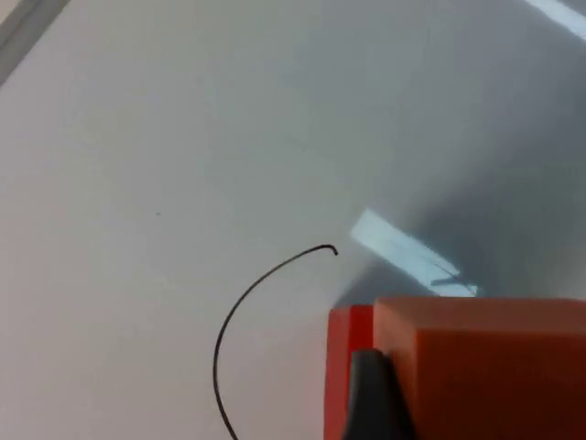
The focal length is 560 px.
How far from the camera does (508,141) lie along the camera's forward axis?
9.48 inches

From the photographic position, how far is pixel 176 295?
0.721 ft

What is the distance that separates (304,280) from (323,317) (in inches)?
0.65

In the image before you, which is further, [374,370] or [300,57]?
[300,57]

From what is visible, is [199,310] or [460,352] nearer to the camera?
[460,352]

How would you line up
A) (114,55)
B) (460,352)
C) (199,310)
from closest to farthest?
(460,352), (199,310), (114,55)

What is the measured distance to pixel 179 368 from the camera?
0.703ft

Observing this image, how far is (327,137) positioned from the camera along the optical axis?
0.775ft

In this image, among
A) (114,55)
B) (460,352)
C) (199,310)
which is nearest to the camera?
(460,352)

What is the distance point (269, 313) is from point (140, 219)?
6.4cm

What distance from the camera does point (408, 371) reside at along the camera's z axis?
0.318 feet

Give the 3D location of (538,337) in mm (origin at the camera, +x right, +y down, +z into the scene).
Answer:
(39, 17, 91)

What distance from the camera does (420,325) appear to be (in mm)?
97

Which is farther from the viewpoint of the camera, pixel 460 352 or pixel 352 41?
pixel 352 41

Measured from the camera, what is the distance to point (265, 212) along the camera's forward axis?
228 millimetres

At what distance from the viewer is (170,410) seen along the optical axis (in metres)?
0.211

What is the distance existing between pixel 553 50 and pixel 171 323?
0.661ft

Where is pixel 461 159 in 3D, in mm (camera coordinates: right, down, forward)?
(70, -30, 238)

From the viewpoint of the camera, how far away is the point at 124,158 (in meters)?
0.231

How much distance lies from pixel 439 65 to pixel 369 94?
3.4 cm

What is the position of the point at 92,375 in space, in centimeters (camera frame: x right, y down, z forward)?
(-7.6, 5.4, 21.3)

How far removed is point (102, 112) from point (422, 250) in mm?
144

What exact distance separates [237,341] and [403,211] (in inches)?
3.35
